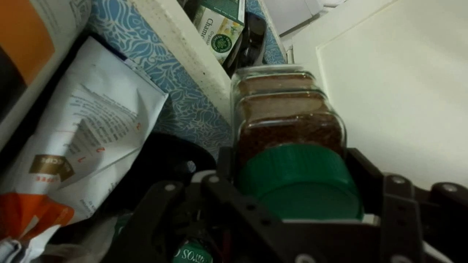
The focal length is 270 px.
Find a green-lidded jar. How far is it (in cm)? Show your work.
Pixel: (290, 130)
Opposite edges: (234, 147), (345, 140)
Size in pixels = sqrt((345 - 234)**2 + (147 - 140)**2) = 111 px
True size ~ 6.2 cm
Depth = focal length * true size / size in pixels = 270 * 6.2 / 111 = 15.1 cm
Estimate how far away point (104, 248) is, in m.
0.193
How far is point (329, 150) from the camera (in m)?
0.142
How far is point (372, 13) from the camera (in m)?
0.412
